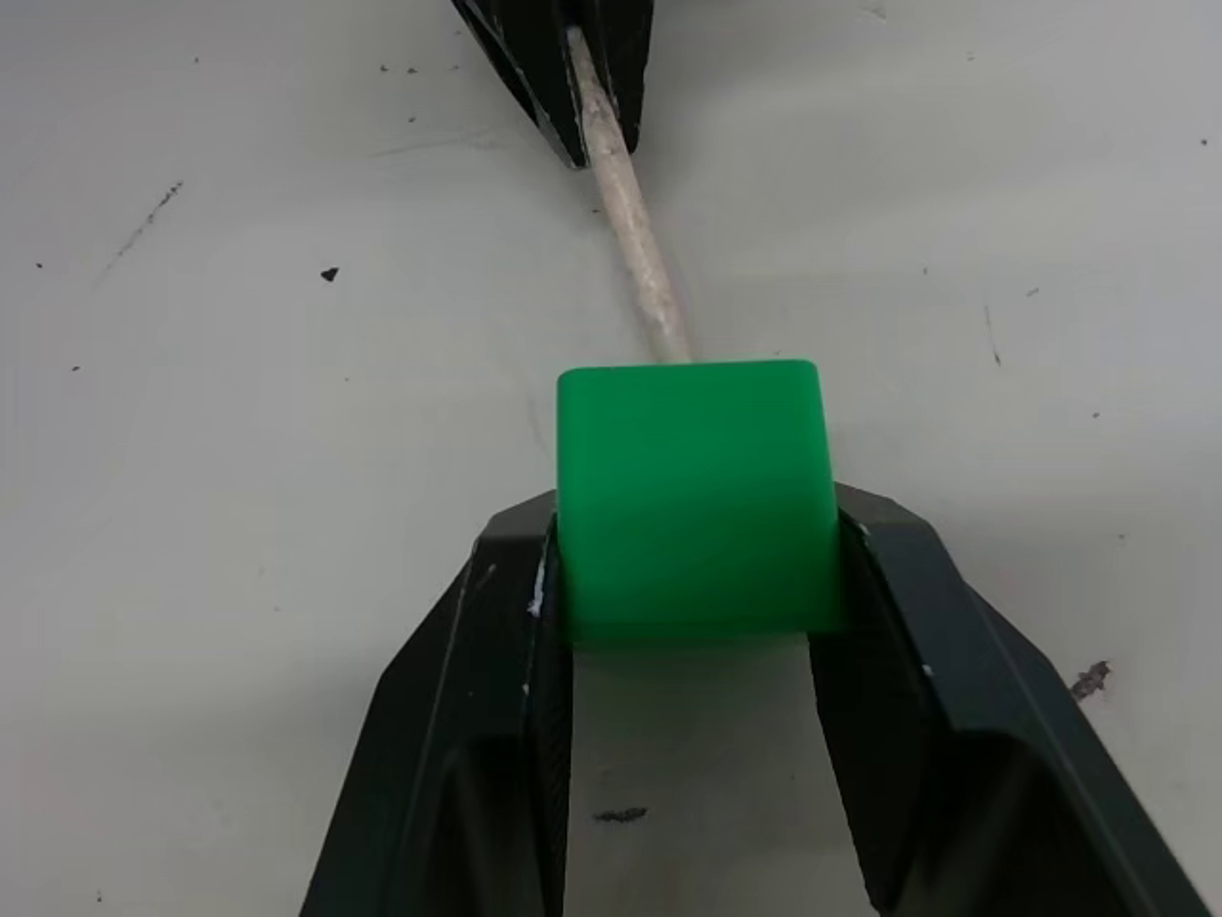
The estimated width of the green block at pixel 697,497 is 2.8 cm.
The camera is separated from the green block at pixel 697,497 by 7.4 cm.
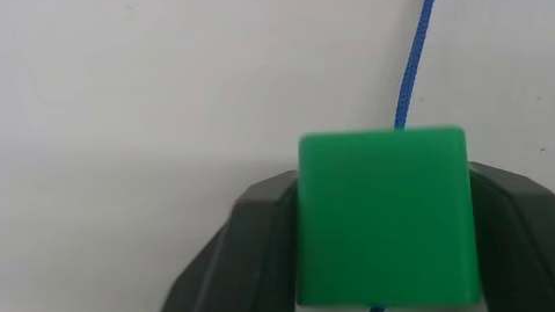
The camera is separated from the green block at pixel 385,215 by 7.7 cm.
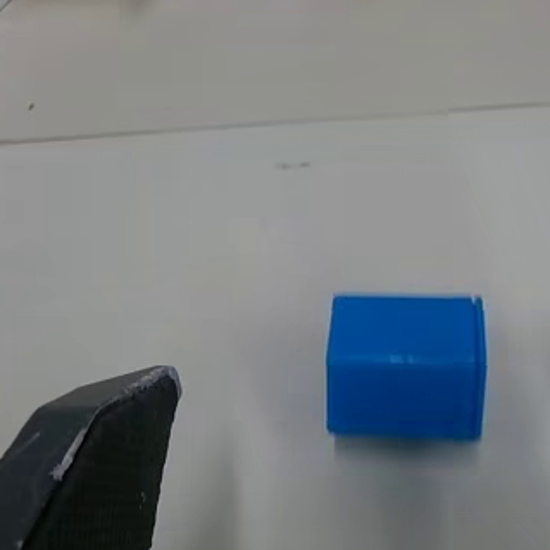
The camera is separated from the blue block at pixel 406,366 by 12.8 cm.
